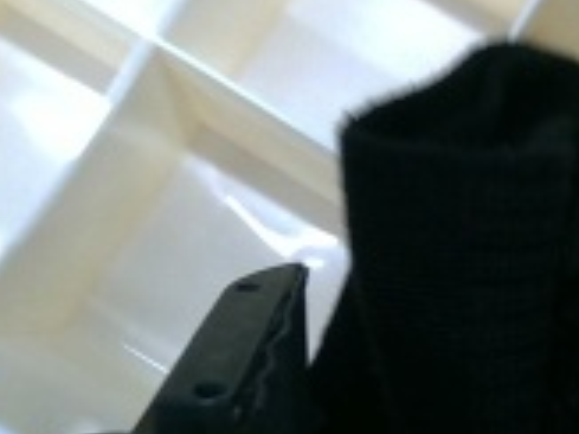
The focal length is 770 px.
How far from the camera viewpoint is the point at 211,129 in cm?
19.5

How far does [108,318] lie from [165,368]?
18 millimetres

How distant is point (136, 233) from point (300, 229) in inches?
1.52

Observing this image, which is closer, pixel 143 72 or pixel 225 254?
pixel 143 72

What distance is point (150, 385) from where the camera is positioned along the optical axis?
18.5 centimetres

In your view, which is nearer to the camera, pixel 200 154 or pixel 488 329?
pixel 488 329

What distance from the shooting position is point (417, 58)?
7.65 inches

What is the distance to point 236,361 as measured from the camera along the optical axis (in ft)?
0.25

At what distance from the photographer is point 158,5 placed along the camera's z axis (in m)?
0.20

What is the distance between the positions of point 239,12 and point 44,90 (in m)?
0.06

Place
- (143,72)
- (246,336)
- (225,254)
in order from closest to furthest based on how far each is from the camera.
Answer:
(246,336) < (143,72) < (225,254)

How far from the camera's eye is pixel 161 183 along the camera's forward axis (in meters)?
0.19

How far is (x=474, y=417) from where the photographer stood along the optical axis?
100mm

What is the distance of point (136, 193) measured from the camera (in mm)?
181

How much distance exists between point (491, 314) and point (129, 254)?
0.11 metres

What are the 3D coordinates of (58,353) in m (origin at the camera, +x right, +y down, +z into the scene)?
(-0.050, 0.031, 0.181)

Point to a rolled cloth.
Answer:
(534, 382)

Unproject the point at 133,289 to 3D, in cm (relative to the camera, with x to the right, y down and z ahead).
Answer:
(-3.6, 1.8, 19.0)
